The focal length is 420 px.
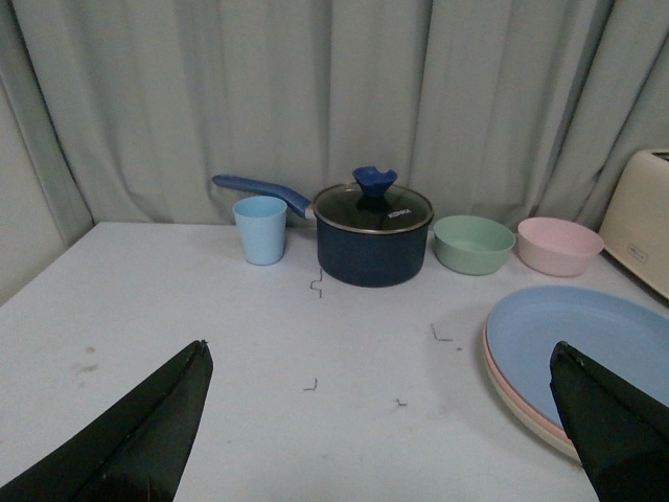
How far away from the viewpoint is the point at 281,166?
644mm

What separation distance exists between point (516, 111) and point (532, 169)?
0.095 metres

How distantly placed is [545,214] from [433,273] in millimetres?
239

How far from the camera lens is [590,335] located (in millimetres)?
476

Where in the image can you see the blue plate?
(585, 345)

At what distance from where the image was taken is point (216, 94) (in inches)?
23.04

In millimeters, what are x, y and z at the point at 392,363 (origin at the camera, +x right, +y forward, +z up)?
(63, 453, -115)

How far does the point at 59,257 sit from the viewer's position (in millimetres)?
645

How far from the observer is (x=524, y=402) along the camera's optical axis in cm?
35.6

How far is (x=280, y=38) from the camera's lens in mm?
538

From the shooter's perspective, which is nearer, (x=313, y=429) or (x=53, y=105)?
(x=313, y=429)

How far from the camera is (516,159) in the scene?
637 millimetres

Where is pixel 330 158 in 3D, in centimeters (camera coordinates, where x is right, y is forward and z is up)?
(-0.5, 63.3, 14.9)

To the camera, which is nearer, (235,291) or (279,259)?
(235,291)

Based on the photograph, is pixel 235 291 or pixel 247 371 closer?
pixel 247 371

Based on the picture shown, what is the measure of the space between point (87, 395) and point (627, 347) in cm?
57.5

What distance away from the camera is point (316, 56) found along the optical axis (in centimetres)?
55.9

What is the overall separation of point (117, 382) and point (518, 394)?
391 millimetres
